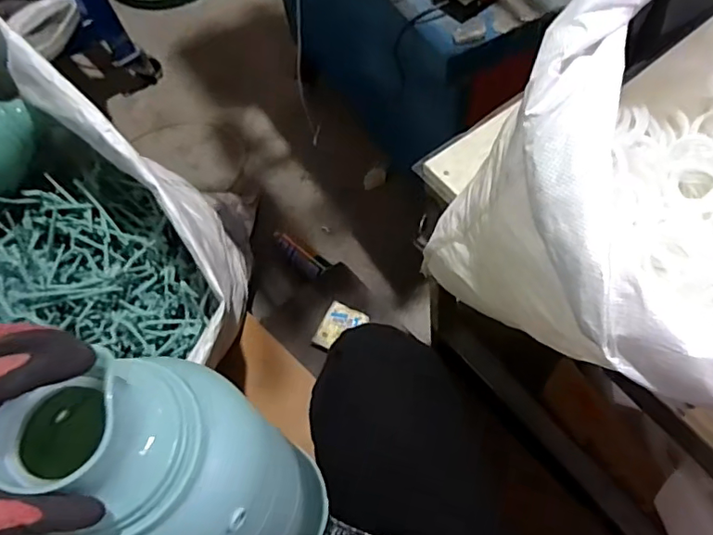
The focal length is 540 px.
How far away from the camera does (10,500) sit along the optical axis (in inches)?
10.25

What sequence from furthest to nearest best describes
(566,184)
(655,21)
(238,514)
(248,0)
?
(248,0), (655,21), (566,184), (238,514)

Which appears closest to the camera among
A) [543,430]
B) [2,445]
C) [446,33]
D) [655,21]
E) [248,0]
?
[2,445]

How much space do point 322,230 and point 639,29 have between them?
3.222ft

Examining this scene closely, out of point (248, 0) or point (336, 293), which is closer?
point (336, 293)

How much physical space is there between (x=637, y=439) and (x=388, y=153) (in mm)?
911

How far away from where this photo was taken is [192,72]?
6.097 feet

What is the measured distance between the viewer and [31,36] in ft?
4.138

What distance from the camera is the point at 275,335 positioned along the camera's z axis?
109.8cm

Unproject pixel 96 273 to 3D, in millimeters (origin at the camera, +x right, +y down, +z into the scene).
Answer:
(-394, 17, 897)

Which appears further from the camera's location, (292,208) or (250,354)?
(292,208)

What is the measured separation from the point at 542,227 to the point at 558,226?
0.016m

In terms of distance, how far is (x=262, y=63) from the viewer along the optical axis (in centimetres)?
190.7

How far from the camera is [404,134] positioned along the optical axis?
138.0 centimetres

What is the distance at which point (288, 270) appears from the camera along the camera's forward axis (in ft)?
4.546

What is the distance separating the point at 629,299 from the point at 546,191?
0.326 feet

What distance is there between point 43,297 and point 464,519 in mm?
742

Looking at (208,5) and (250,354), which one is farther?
(208,5)

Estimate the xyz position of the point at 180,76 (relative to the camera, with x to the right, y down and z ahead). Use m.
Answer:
(-0.496, -0.540, 1.735)

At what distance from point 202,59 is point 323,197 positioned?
0.717 m

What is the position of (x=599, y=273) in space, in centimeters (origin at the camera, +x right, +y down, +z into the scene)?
(17.0, 0.4, 35.7)

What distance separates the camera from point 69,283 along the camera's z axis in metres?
0.890

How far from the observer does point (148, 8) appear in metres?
1.832
